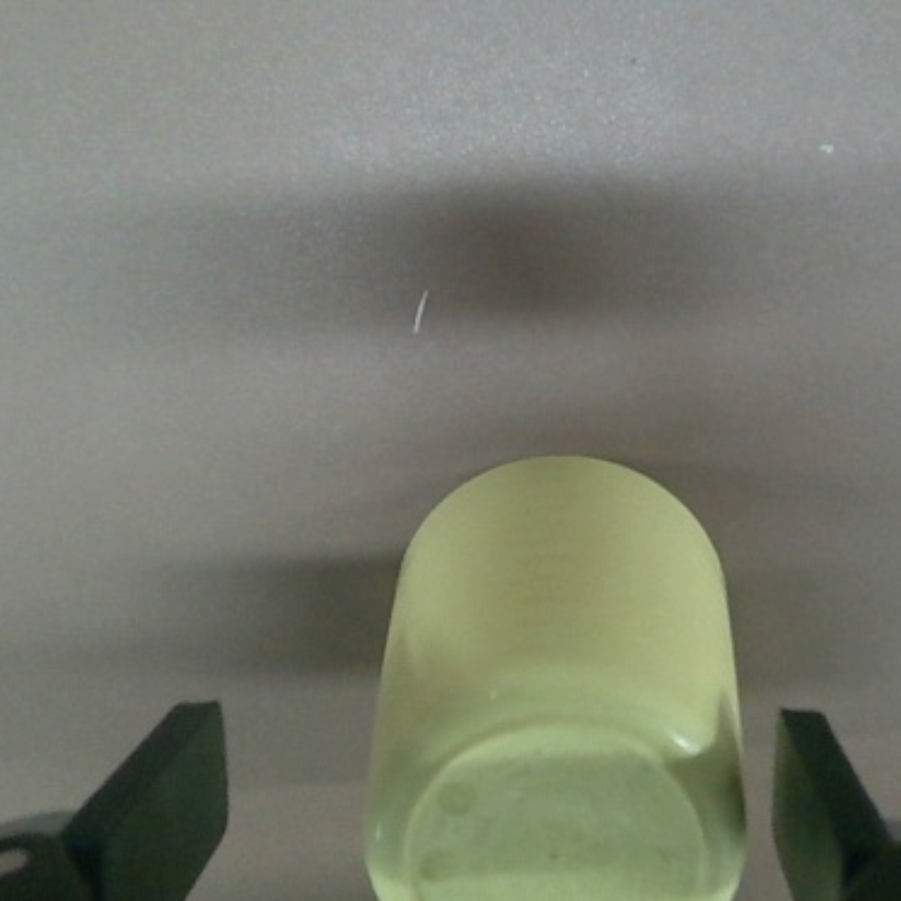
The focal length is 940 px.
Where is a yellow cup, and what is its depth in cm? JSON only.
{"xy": [556, 798], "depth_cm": 12.9}
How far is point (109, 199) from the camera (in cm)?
19.6
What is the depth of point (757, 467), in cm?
20.9
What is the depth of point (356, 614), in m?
0.215
